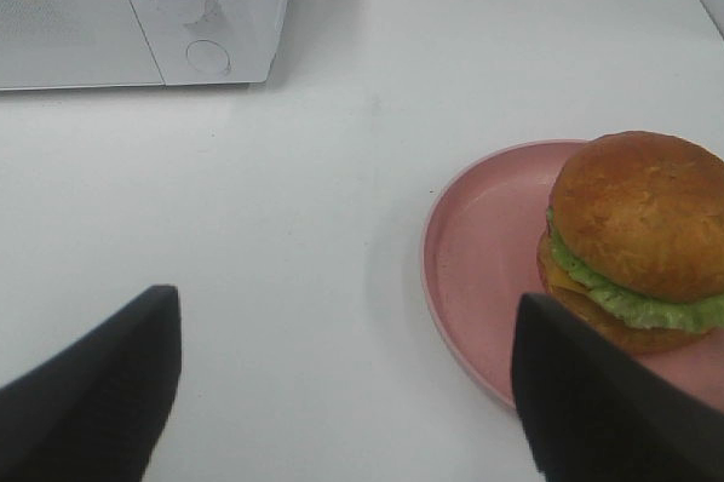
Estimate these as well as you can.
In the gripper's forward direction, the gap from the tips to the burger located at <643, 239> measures 0.164 m.
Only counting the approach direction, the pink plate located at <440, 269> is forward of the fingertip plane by 0.243 m.
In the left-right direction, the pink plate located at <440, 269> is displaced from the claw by 0.062 m to the right.
